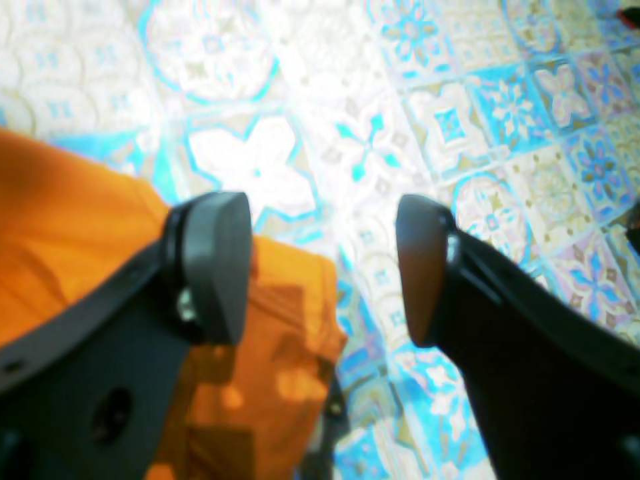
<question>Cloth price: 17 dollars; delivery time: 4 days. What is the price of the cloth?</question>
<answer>The cloth costs 17 dollars.</answer>
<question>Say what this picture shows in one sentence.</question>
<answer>A dark two-fingered gripper is over a piece of orange fabric on a surface with a colourful tile pattern.</answer>
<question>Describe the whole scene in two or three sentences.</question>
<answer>Two dark gripper fingers reach in from the bottom corners, with a gap between them. Orange fabric lies at the left, partly behind the left finger. The surface below has a pattern of decorative tiles in white, blue and other colours, and it looks very bright in the middle.</answer>
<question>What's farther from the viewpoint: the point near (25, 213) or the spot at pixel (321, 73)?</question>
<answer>The spot at pixel (321, 73)</answer>
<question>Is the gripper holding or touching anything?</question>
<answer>Possibly the orange fabric; it's unclear.</answer>
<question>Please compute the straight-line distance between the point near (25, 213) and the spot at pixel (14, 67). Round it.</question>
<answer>3 in</answer>
